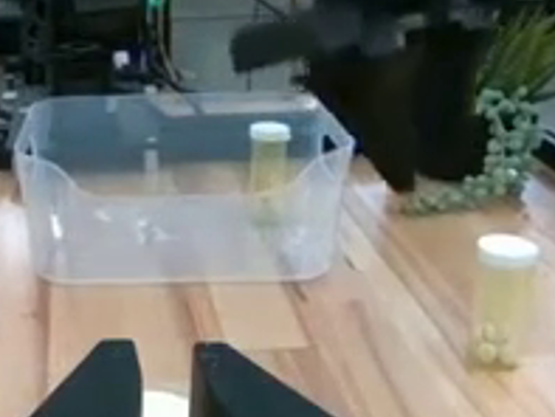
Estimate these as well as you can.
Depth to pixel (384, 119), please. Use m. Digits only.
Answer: 0.459
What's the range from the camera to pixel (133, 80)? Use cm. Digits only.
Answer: 73.1
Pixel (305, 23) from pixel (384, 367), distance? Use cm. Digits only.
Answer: 17.4
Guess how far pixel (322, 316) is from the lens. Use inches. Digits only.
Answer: 20.3
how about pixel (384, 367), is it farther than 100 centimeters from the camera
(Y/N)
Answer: N
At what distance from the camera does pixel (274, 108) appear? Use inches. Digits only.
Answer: 25.8
